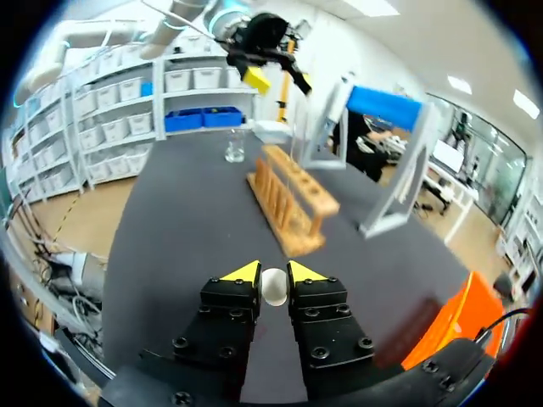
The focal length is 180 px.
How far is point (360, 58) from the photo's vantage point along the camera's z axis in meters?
2.279

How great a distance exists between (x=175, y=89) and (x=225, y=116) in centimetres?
64.9

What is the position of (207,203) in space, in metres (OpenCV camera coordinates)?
(-0.136, 0.010, 0.344)

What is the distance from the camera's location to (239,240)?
27.8cm

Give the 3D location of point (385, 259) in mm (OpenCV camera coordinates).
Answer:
(197, 111, 262)

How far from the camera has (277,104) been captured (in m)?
2.353

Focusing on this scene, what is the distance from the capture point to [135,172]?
159.2cm

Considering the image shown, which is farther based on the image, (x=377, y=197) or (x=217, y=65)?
(x=217, y=65)

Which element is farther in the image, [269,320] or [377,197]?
[377,197]

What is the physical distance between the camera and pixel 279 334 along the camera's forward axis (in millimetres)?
163

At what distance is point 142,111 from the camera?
1.586 meters

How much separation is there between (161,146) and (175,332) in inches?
26.49

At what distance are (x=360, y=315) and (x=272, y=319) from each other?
117mm

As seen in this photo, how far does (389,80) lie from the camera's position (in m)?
2.734

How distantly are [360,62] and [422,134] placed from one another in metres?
3.476

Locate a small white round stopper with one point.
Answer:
(273, 289)

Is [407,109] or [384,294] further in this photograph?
[407,109]

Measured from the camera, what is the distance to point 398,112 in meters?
0.249
